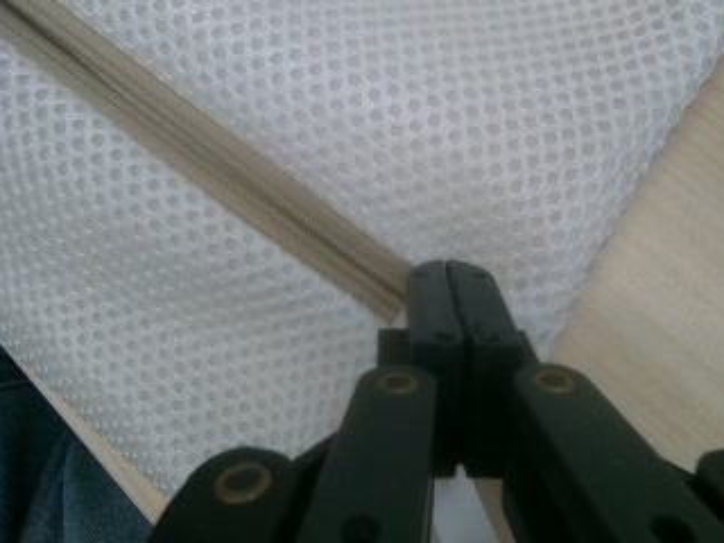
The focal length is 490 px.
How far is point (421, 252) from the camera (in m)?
0.097
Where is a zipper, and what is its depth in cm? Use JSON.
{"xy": [202, 159], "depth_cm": 10.0}
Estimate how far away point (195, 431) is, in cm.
9.5
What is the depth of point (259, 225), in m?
0.097
